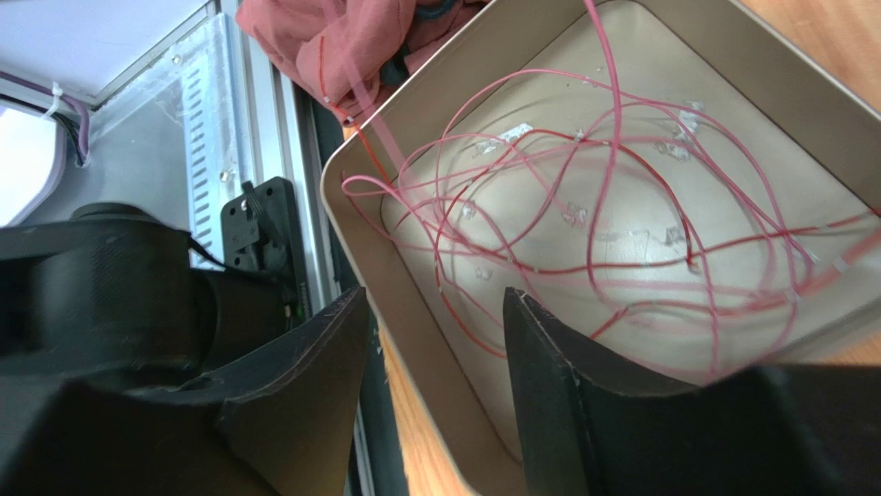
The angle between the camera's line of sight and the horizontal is 62 deg.
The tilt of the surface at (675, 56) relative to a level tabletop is 2 deg.
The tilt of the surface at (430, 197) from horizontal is 1 deg.
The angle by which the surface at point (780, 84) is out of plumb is 2 deg.
